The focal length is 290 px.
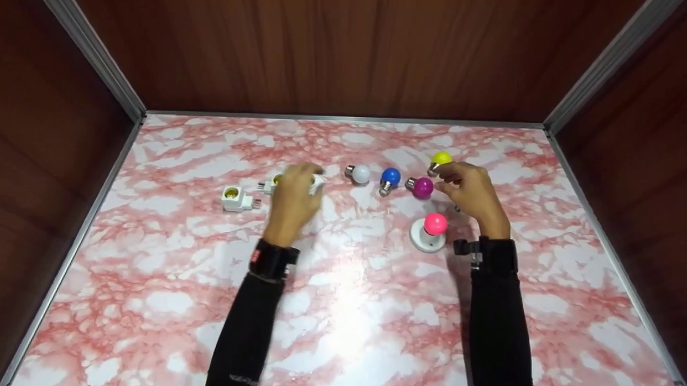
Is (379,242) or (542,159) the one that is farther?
(542,159)

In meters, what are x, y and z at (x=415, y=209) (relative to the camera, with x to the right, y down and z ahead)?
(0.164, 0.037, 0.671)

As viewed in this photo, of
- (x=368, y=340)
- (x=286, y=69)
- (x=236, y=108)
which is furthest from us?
(x=236, y=108)

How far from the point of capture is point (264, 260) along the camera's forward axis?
17.38 inches

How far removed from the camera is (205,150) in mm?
726

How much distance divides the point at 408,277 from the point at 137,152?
0.702 m

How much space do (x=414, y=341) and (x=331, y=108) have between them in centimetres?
61.5

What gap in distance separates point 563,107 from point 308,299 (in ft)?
2.756

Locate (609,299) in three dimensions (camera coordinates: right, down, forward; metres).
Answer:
(0.524, 0.211, 0.584)

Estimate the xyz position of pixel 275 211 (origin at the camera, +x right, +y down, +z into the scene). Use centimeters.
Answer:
(-11.2, 3.1, 47.7)

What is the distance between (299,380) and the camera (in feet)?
1.575

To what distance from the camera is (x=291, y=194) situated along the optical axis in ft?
1.549

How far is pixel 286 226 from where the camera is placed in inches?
18.25

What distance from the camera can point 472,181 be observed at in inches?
20.43

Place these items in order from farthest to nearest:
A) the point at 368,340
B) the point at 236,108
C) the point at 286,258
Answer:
1. the point at 236,108
2. the point at 368,340
3. the point at 286,258

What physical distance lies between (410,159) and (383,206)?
0.528ft

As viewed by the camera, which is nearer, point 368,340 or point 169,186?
point 368,340

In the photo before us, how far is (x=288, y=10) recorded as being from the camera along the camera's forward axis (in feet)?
2.026

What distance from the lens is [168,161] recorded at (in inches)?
27.66

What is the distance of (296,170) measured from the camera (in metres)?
0.494

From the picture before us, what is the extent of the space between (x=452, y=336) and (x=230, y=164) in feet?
1.976

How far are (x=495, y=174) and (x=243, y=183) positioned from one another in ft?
2.039
